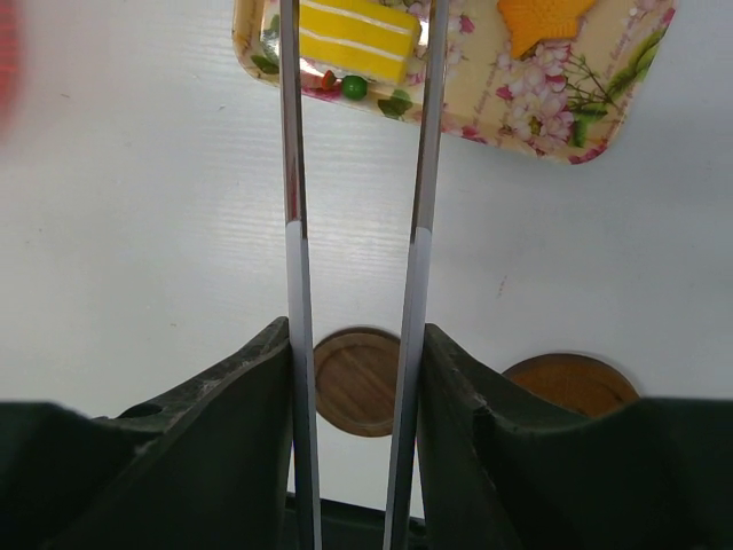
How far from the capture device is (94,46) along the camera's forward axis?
0.273 m

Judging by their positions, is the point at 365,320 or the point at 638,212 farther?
the point at 365,320

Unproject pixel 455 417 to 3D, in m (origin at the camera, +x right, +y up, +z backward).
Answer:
(0.015, -0.024, -0.074)

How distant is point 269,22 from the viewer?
250mm

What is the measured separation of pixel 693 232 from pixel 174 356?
1.180 ft

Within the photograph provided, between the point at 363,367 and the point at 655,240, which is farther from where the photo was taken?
the point at 363,367

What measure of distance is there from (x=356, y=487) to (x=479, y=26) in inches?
13.29

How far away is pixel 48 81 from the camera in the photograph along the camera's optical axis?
28.6cm

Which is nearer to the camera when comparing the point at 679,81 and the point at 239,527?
the point at 239,527

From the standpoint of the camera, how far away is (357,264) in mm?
296

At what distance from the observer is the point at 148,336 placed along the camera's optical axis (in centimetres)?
34.6

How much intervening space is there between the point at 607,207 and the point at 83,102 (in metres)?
0.331

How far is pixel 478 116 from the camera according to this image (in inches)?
9.82

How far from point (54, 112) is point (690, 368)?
444 millimetres

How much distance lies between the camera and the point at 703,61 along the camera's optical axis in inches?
8.85

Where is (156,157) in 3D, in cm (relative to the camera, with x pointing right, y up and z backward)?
(-13.6, 7.5, -29.2)

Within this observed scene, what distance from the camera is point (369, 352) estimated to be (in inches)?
12.27

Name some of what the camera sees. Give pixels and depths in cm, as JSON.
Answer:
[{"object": "floral tray", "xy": [538, 103], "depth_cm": 24.2}, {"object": "yellow cake", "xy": [357, 34], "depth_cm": 22.1}, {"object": "orange sweet", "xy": [544, 17], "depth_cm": 21.7}]
